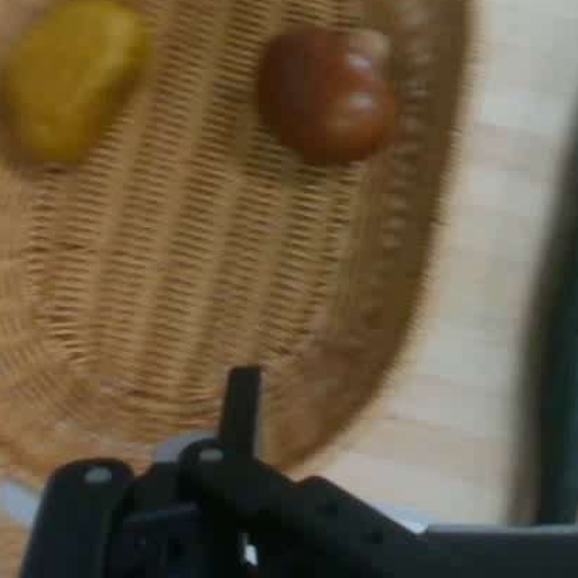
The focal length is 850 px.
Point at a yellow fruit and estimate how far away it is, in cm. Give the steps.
Position in the image: (69, 72)
Opposite edges: (28, 152), (108, 0)
Size in the image = sqrt((108 - 28)^2 + (152 - 0)^2) = 172 px
Actual size ≈ 8.7 cm
Distance from the camera = focal length * actual size / size in the image = 850 * 8.7 / 172 = 43.0 cm
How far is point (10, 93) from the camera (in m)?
0.430
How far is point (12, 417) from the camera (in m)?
0.428
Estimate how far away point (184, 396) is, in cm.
44.9
